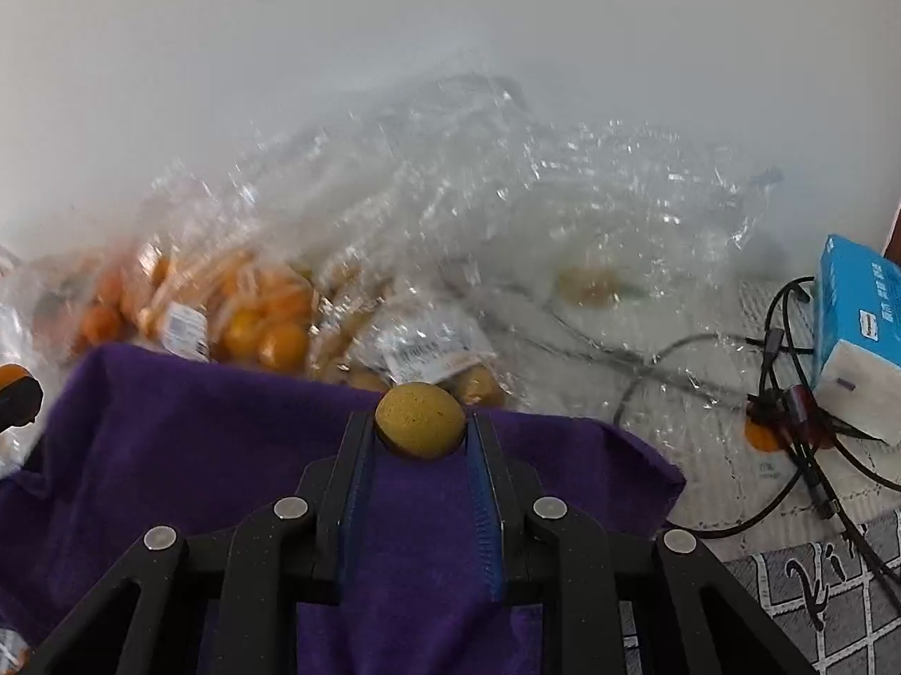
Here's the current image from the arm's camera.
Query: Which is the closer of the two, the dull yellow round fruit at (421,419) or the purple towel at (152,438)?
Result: the dull yellow round fruit
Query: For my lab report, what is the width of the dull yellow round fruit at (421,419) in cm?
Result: roughly 2.5 cm
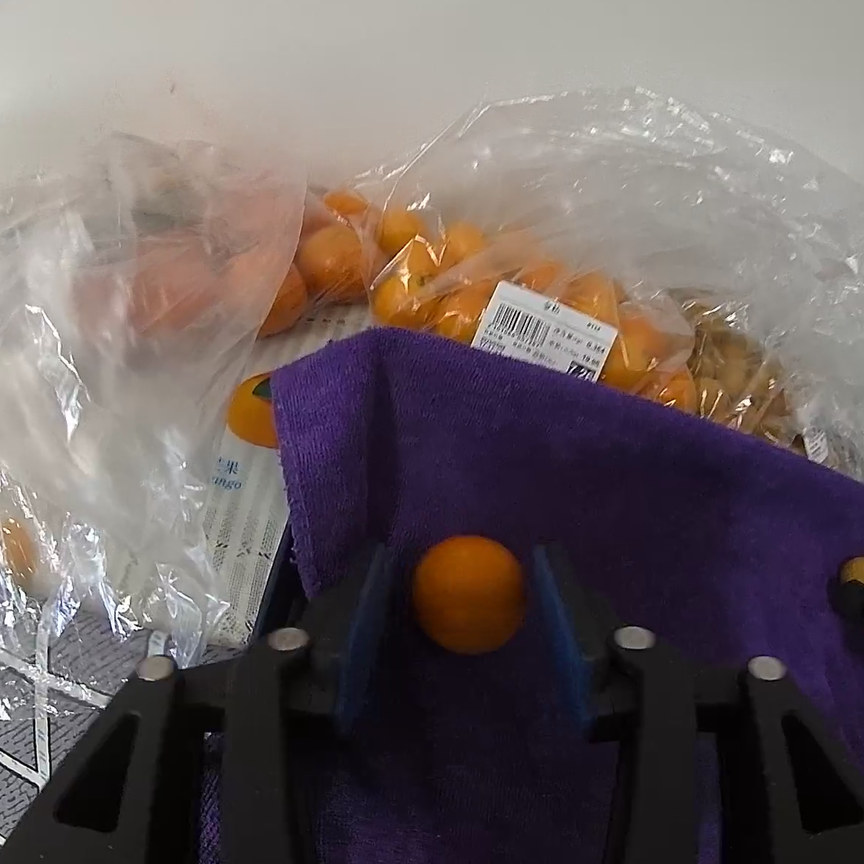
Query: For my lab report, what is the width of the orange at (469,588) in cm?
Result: roughly 3.1 cm
